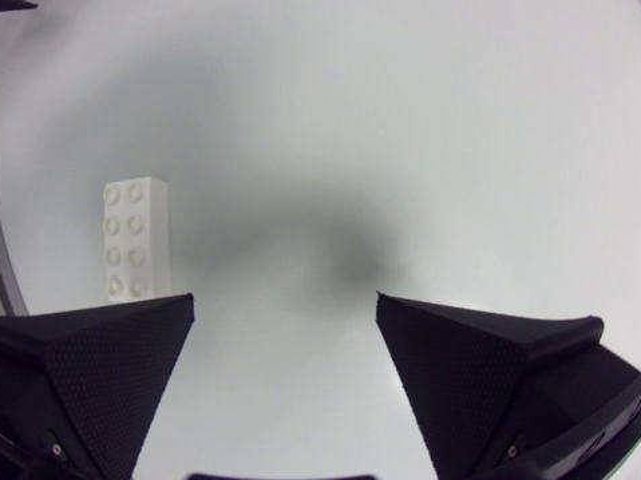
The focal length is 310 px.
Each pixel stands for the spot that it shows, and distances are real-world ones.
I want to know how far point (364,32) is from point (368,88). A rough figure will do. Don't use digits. forty millimetres
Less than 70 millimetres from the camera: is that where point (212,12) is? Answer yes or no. no
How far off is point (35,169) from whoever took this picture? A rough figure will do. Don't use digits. one hundred fifty-five millimetres
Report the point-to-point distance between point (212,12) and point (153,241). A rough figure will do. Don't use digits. one hundred fifty-one millimetres
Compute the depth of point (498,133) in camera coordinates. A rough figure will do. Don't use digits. one hundred forty millimetres
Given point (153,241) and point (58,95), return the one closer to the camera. point (153,241)
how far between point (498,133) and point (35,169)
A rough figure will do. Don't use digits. three hundred twenty-one millimetres
